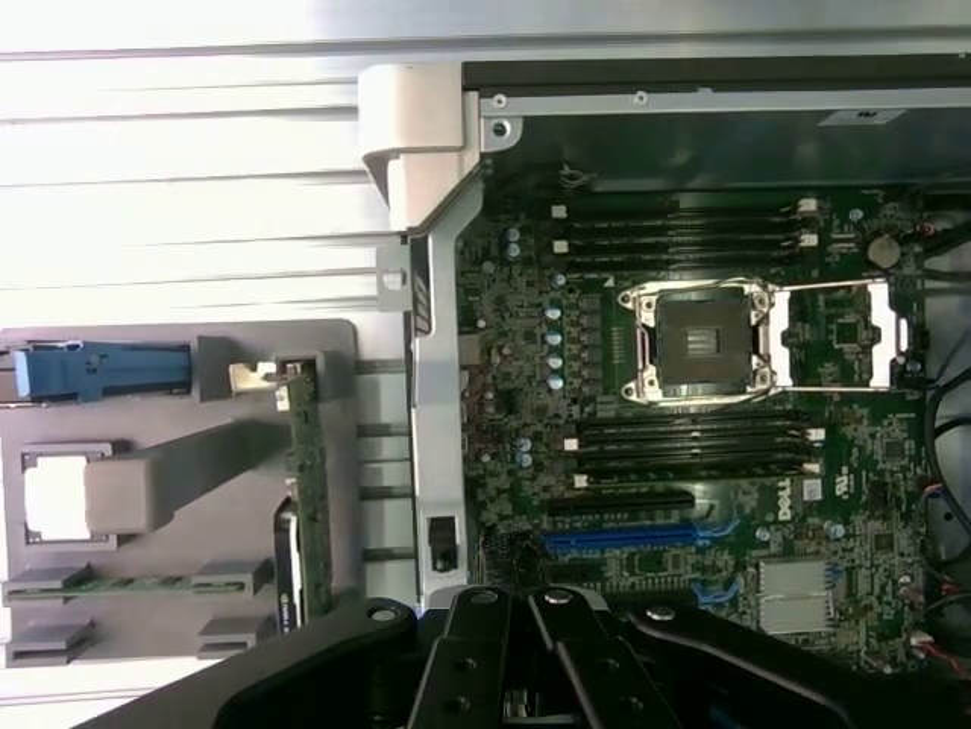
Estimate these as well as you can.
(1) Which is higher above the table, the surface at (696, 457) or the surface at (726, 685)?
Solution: The surface at (726, 685)
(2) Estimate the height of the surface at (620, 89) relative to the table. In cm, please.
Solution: 16.4 cm
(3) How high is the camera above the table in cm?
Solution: 37.5 cm
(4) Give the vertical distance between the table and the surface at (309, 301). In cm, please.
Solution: 0.0 cm
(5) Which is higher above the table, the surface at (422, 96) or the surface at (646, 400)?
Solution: The surface at (422, 96)
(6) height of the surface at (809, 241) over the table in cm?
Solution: 3.1 cm
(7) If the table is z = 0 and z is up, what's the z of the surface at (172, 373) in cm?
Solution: 6.2 cm
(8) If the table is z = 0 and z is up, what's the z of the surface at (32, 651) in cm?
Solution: 3.1 cm
